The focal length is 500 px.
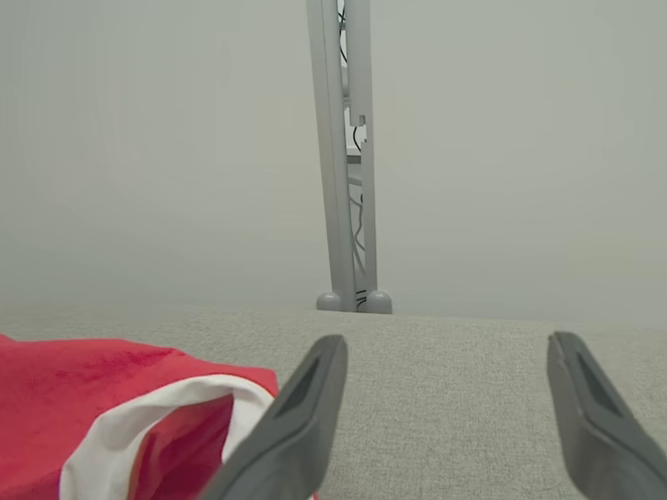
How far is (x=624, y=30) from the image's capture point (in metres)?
0.559

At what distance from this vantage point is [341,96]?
2.232ft

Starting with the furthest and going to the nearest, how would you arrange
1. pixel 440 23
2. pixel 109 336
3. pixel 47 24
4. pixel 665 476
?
pixel 47 24 → pixel 440 23 → pixel 109 336 → pixel 665 476

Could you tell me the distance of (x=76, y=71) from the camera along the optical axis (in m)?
0.731

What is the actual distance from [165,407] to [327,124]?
0.539 m

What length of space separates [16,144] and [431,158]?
57.8 cm

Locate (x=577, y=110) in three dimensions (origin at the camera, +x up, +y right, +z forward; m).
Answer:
(0.184, 0.317, 0.608)

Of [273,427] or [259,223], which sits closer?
[273,427]

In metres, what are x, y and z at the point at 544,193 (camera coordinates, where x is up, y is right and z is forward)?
(0.080, 0.295, 0.662)

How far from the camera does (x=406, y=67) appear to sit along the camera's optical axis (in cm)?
64.6

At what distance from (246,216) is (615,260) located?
1.792ft

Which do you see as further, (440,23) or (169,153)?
(169,153)

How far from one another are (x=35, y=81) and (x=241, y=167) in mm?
286

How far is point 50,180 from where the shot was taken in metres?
0.803

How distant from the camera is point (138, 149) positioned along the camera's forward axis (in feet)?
2.483

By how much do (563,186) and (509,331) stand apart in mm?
328

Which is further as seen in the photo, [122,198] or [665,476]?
[122,198]

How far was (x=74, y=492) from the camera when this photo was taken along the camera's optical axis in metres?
0.209

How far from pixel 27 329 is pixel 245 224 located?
13.73 inches

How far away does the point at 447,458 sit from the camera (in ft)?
0.897

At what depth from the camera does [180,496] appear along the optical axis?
0.767 ft

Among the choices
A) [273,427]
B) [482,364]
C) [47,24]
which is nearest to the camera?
[273,427]

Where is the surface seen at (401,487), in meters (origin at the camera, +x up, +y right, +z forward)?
(-0.126, 0.036, 0.258)
